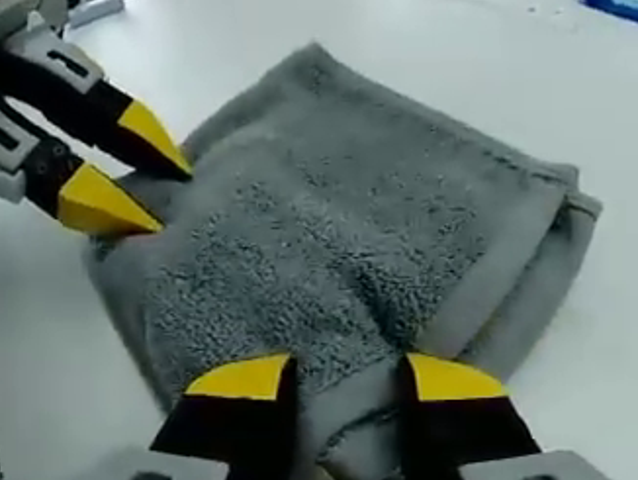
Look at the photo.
Prompt: Work out how far pixel (361,48) is from the camera's viewpoint.
Response: 13.0 in.

Prompt: what is distance of pixel (431,302) to the camera
Response: Approximately 4.9 in.

Prompt: Give me the depth of pixel (351,240).
Response: Depth: 5.7 in.

